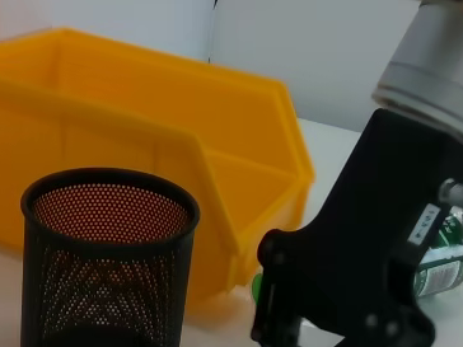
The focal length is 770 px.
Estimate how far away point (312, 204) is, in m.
0.649
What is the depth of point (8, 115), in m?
0.462
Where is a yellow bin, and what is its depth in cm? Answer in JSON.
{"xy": [55, 101], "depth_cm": 44.0}
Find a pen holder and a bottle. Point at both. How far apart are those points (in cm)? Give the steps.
Pen holder: pixel (108, 231), depth: about 40.4 cm
Bottle: pixel (450, 263), depth: about 49.5 cm
Offset across the image: about 20.8 cm
Depth offset = 49.5 - 40.4 = 9.1 cm
Straight-line distance = sqrt(offset across the image^2 + depth offset^2) = sqrt(20.8^2 + 9.1^2) = 22.7 cm
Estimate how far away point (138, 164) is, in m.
0.434
